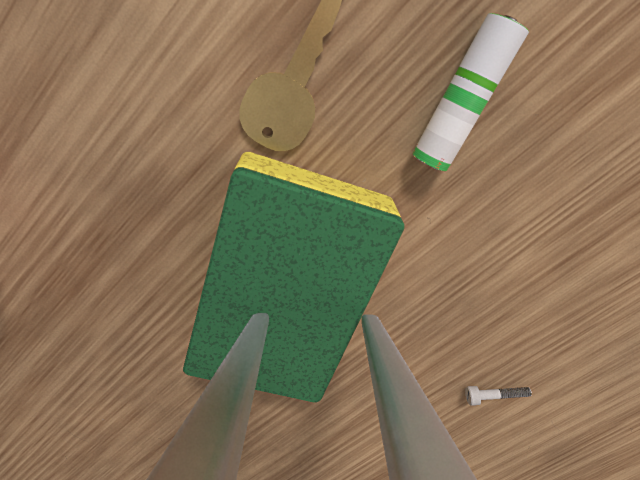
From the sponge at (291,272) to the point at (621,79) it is 13.8 centimetres.
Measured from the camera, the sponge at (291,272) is 15.0 centimetres away.
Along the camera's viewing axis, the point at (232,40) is 13.6 centimetres out.
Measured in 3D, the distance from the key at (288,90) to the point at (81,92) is 7.3 centimetres.
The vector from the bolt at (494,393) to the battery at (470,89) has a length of 15.7 centimetres.
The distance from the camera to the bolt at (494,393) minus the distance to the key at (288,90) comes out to 7.0 centimetres.
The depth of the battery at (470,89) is 13.2 centimetres.
